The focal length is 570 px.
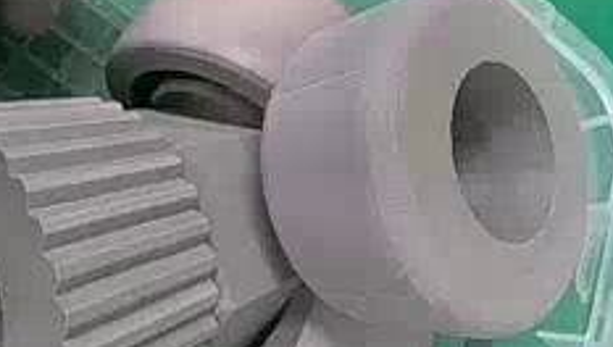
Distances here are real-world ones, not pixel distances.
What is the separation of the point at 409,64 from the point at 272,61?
2.02 inches

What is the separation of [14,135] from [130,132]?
0.101 feet

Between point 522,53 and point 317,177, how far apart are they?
7.2cm

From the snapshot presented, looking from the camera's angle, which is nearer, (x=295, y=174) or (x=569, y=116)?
(x=295, y=174)

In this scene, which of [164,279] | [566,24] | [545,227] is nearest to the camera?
[164,279]

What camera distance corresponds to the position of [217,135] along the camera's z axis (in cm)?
17.0

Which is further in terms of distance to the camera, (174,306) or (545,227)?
(545,227)

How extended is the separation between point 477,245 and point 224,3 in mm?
101

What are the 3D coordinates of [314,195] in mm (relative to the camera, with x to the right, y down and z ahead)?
(1, 6, 147)

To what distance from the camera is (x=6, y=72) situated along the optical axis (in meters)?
0.229

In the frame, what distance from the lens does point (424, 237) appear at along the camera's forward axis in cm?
13.6

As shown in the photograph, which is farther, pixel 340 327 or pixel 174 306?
pixel 340 327

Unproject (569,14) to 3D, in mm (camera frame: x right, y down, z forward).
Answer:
(192, -119, 454)

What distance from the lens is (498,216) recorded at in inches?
7.14

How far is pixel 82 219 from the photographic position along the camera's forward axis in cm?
12.2

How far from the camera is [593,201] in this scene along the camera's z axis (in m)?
0.197

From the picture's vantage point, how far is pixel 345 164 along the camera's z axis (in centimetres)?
13.8

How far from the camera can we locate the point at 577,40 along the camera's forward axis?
19.8cm

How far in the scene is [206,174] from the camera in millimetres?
161

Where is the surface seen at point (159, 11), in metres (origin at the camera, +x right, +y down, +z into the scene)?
(-0.047, -0.052, 0.177)

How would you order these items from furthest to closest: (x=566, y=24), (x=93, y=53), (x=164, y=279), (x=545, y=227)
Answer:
(x=93, y=53), (x=566, y=24), (x=545, y=227), (x=164, y=279)

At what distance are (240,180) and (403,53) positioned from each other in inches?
2.41
